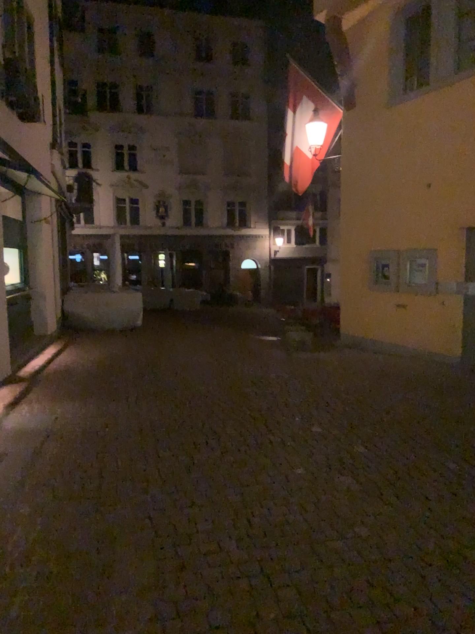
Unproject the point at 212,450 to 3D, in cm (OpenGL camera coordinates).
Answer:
(-19, -112, -418)

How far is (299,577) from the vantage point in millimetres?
2508

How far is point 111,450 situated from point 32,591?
1769mm

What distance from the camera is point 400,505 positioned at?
325 cm

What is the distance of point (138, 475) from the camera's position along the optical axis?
12.0 ft

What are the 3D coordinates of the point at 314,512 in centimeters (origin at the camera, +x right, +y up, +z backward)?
(47, -121, -316)

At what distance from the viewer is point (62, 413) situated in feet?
16.4

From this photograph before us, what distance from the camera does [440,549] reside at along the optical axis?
275 cm

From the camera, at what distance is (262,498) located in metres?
3.35

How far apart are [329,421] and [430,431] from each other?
899 millimetres

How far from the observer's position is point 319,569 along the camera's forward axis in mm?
2568

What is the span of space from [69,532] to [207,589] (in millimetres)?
908

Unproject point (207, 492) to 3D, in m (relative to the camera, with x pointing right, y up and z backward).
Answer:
(-0.19, -1.18, -3.41)

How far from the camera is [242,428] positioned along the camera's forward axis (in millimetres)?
4734

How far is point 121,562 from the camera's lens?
262 cm
